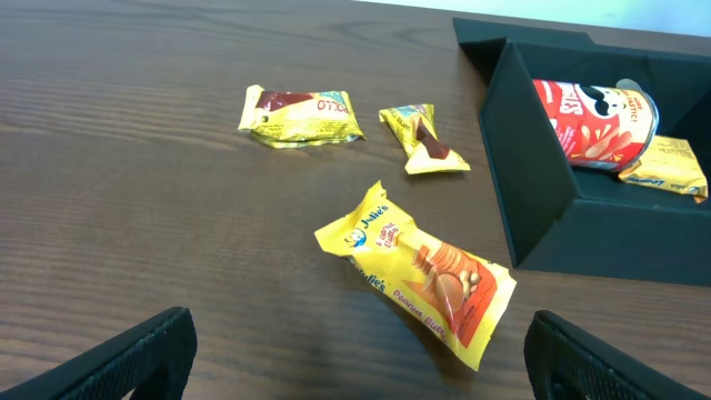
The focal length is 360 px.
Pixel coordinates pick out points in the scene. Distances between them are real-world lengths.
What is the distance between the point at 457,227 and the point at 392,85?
0.637 ft

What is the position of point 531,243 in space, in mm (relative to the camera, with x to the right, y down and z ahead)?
(114, 29, 236)

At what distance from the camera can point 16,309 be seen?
8.26 inches

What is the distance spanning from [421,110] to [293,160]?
0.401 ft

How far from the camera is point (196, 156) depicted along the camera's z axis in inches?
11.91

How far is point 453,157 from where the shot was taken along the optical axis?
0.29 meters

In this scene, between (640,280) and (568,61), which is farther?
(568,61)

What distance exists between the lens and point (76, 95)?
1.127 feet

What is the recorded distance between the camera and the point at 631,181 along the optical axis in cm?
31.1

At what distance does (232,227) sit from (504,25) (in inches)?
19.08

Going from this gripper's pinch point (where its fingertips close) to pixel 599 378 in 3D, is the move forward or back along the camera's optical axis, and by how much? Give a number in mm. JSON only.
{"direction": "back", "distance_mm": 28}

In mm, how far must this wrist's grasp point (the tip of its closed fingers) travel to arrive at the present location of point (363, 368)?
125

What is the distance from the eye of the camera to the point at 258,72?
392 millimetres

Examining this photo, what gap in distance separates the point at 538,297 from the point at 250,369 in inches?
7.38

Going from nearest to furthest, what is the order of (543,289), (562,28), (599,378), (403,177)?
(599,378)
(543,289)
(403,177)
(562,28)

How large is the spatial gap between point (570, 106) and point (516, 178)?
2.71 inches

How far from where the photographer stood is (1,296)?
8.45 inches

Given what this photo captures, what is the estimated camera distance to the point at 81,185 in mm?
274

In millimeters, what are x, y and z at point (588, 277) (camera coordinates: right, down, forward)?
(163, 54, 254)

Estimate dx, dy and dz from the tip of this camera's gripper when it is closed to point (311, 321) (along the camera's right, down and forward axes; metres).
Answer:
(-0.027, 0.040, 0.123)

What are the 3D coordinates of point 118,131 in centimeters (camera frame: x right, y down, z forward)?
(-21.1, -6.1, 31.4)

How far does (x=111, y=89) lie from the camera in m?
0.35

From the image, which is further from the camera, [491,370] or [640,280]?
[640,280]

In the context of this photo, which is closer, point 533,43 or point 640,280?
point 640,280

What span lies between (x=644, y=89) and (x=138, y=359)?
1.388ft

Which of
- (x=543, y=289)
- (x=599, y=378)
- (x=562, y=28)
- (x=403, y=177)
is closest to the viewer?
(x=599, y=378)

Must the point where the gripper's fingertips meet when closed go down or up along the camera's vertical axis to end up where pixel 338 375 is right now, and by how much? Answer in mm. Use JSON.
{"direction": "down", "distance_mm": 63}
